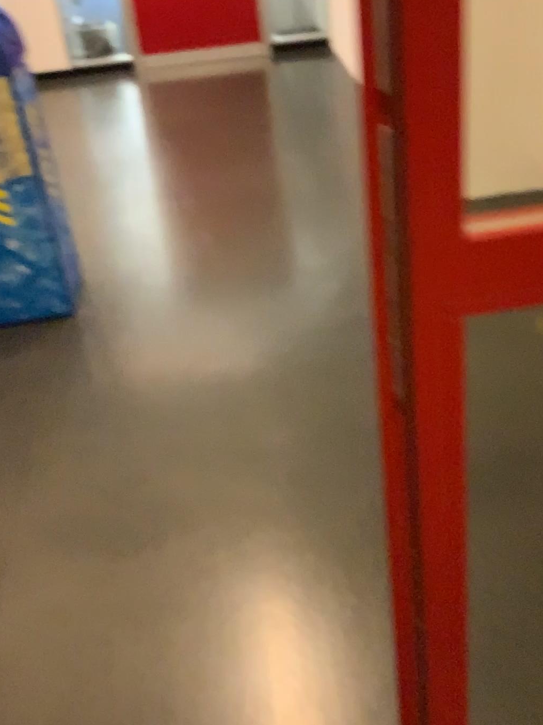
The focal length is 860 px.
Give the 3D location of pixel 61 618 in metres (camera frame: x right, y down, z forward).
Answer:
(-0.46, 0.56, 1.98)

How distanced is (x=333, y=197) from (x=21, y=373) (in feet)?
5.52

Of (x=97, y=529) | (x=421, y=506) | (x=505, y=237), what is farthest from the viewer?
(x=97, y=529)

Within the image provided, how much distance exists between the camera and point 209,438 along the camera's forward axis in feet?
8.13

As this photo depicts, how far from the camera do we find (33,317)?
10.4 feet

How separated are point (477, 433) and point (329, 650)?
826 mm

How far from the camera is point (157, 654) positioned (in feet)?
6.08

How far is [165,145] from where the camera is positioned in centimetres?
475

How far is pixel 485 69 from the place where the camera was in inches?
133

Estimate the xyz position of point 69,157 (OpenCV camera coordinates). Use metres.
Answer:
(-1.08, -1.09, 4.59)

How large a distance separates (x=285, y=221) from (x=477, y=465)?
1.77 meters

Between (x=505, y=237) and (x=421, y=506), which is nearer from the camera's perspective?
(x=505, y=237)

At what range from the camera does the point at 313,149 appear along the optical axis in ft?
15.0

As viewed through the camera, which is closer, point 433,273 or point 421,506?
point 433,273

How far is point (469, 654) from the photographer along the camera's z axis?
1.78 m

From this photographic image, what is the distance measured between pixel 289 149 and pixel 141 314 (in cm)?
184

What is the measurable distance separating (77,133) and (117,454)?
303cm

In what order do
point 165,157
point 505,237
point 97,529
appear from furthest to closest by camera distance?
point 165,157 > point 97,529 > point 505,237

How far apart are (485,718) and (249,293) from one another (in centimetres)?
185

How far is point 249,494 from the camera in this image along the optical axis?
2.25 metres

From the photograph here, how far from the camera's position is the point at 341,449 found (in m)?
2.35

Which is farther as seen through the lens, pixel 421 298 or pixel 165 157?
pixel 165 157

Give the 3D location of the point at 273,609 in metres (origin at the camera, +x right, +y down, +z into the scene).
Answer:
(0.01, 0.53, 1.91)
